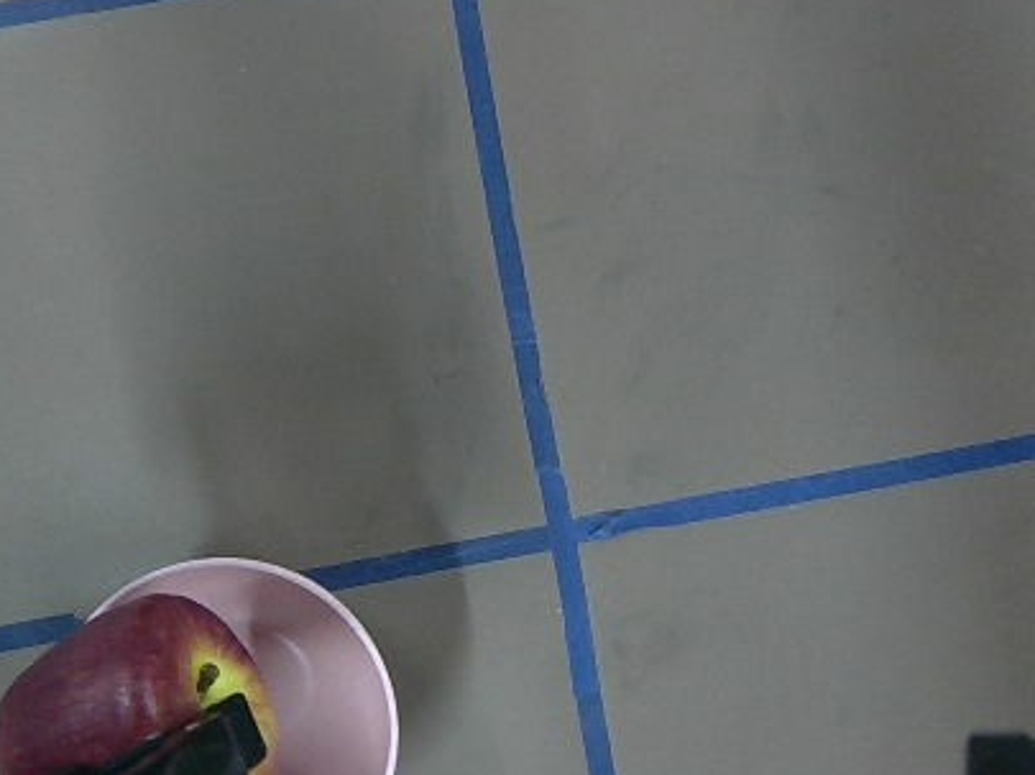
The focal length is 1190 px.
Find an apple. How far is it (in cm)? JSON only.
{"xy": [108, 696], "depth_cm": 34.9}
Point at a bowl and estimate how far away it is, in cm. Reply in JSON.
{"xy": [338, 750], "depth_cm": 44.3}
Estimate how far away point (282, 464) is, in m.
0.46
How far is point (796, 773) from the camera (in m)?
0.46
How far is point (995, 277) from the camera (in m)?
0.47
